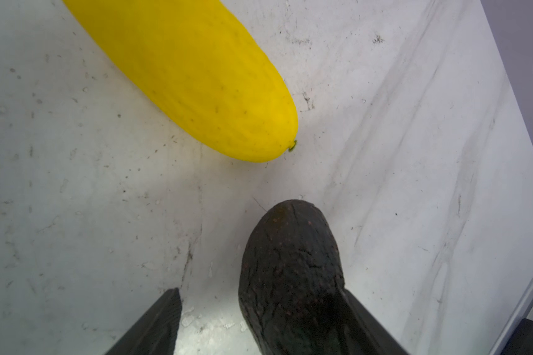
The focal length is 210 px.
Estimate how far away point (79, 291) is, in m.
0.10
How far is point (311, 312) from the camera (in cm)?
8.7
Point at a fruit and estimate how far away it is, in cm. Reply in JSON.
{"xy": [181, 47], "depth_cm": 7.8}
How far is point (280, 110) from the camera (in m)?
0.10
